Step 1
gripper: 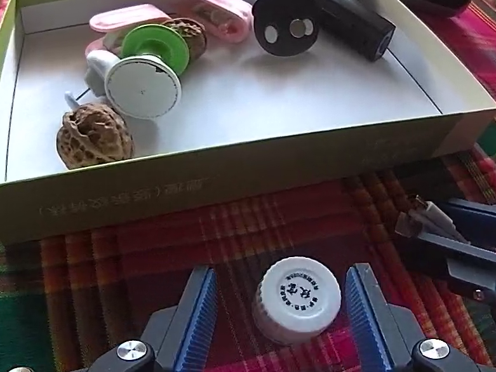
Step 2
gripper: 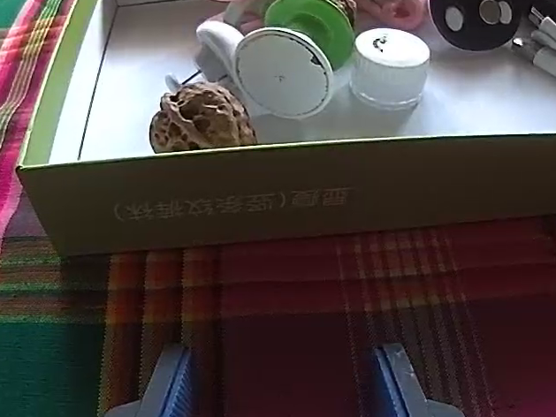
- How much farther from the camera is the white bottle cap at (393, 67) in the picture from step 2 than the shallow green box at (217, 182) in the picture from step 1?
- 3.4 cm.
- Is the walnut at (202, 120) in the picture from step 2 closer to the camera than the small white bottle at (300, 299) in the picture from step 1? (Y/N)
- N.
